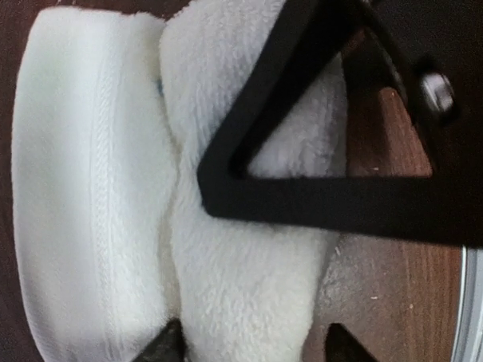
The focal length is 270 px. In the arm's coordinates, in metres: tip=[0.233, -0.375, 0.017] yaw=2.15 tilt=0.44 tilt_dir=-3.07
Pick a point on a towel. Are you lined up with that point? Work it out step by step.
Towel: pixel (95, 175)
Where the gripper would land: (254, 338)
Offset right in the picture ~ -0.055 m
Offset up in the picture ~ 0.061 m
Picture right, in the arm's axes = (cos(yaw), sin(yaw)) = (cos(2.15), sin(2.15)) = (-0.547, 0.837)
Picture up, in the arm's axes = (-sin(yaw), cos(yaw)) = (-0.837, -0.547)
Move = offset right * picture right + offset up * picture up = -0.055 * (-0.547, 0.837) + 0.061 * (-0.837, -0.547) = (-0.021, -0.079) m
New position = tip + move = (0.233, -0.375) + (-0.021, -0.079) = (0.212, -0.454) m
Length of the move = sqrt((-0.021)**2 + (-0.079)**2) = 0.082 m
Lined up (within 0.02 m)? 0.082 >= 0.02, so no
